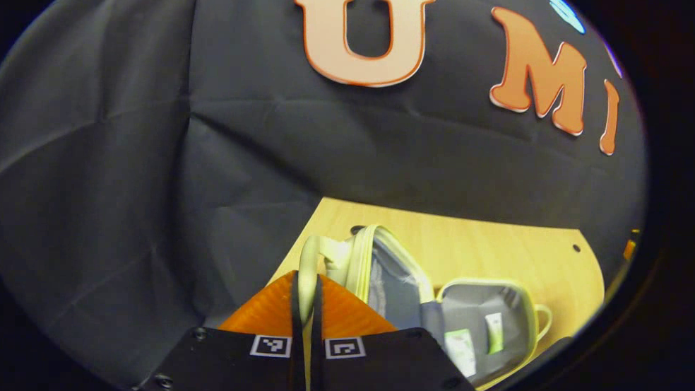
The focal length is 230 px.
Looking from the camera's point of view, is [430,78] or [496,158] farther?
[496,158]

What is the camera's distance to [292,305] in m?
0.098

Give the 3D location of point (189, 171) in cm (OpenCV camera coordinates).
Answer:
(-43.5, -6.8, 50.6)

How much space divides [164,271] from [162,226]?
6.15 inches

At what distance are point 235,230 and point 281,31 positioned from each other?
0.666 m

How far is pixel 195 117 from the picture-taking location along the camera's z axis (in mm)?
477

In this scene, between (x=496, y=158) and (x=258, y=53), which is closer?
(x=258, y=53)

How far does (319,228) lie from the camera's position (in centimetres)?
57.1

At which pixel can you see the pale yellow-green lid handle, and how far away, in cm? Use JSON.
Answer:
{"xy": [309, 258], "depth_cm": 14.6}

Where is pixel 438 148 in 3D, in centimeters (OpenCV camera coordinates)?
(22.9, -12.6, 51.4)

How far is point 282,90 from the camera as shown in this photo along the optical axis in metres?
0.467

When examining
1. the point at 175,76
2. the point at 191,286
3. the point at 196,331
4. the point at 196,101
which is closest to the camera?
the point at 196,331

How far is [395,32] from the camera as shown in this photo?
34.0 cm

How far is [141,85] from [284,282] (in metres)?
0.540

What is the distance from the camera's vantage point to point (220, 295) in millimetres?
686

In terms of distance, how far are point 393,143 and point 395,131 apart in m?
0.034

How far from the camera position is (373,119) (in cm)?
49.2

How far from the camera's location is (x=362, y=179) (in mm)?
615
